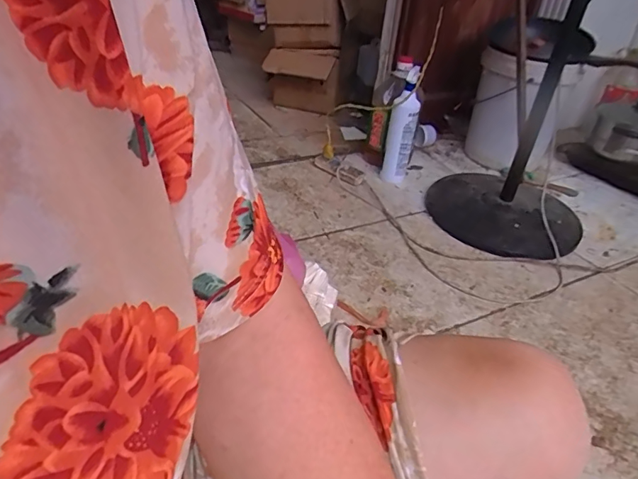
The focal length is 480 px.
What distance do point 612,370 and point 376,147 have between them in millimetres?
978

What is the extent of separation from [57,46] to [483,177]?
1.598m

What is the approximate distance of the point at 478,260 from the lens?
123.9cm

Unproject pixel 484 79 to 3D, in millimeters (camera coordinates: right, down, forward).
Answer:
(585, -565, 1682)

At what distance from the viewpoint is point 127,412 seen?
148 millimetres

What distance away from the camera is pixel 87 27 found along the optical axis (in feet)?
0.461

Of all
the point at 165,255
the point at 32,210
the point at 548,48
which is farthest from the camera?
the point at 548,48

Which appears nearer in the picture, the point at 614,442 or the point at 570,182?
the point at 614,442

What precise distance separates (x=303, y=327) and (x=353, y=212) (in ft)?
3.760

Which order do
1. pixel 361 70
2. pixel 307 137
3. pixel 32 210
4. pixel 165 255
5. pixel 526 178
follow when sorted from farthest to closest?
pixel 361 70
pixel 307 137
pixel 526 178
pixel 165 255
pixel 32 210

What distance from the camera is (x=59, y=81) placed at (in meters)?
0.144

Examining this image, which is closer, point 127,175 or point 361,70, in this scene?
point 127,175

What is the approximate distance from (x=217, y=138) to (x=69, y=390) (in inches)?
4.72

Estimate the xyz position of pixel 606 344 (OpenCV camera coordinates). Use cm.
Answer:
(61.7, 22.6, 102.3)

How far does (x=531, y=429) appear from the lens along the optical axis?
273mm

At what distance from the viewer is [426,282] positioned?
115.4cm

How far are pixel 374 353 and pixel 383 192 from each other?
3.987 ft

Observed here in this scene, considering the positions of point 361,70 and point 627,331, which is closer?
point 627,331

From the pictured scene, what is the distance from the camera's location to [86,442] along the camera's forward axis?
0.135m

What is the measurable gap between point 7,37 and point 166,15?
2.31 inches

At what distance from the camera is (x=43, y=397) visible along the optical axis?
0.421ft

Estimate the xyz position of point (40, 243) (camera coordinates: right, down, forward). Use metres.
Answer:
(-0.079, 0.001, 0.136)

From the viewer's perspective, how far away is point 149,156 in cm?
15.7
